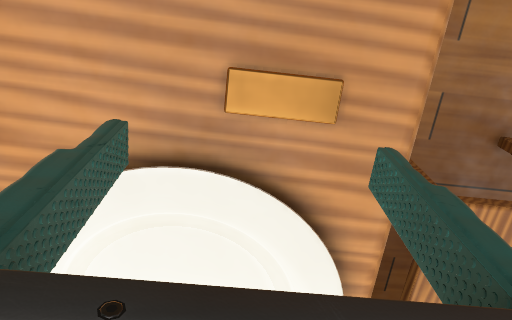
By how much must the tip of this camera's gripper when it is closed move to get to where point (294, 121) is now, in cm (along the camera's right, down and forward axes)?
(2.7, -2.3, 5.6)

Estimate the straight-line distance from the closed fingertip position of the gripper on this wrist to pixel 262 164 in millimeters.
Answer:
68

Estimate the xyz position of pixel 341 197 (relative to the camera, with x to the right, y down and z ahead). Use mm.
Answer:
(62, 27, 287)

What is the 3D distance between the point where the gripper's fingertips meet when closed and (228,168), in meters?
0.071

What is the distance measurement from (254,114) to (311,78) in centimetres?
4.3

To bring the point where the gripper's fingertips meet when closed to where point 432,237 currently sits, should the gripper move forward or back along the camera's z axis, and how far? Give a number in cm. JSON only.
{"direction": "back", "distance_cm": 6.4}

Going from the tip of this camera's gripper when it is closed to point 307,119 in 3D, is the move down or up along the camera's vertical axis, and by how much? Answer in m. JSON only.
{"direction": "up", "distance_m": 0.024}

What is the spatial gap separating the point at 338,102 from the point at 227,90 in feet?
0.237

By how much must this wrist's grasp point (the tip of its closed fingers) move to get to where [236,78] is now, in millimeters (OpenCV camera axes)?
(-11, -49, 41)

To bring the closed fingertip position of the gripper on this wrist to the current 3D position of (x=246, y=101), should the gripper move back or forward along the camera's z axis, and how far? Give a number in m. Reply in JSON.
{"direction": "forward", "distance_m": 0.046}

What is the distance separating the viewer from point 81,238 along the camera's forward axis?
0.920ft

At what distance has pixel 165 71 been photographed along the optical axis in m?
0.251

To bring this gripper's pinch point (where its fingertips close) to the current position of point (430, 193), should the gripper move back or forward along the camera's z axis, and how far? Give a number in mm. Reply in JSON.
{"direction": "back", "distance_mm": 51}

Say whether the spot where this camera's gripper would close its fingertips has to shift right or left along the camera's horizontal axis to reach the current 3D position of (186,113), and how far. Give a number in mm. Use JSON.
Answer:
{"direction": "left", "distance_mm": 44}

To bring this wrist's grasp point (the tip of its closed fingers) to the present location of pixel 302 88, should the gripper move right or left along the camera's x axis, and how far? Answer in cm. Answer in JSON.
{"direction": "right", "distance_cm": 3.1}

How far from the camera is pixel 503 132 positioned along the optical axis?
3.532 ft

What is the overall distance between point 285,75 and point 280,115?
1.03 inches

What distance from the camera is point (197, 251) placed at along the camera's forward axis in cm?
29.6

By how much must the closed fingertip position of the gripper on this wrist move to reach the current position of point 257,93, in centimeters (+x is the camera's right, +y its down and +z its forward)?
(0.3, -4.0, 4.5)

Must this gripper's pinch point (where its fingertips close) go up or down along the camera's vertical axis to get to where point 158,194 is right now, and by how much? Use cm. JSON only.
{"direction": "down", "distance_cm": 2.6}
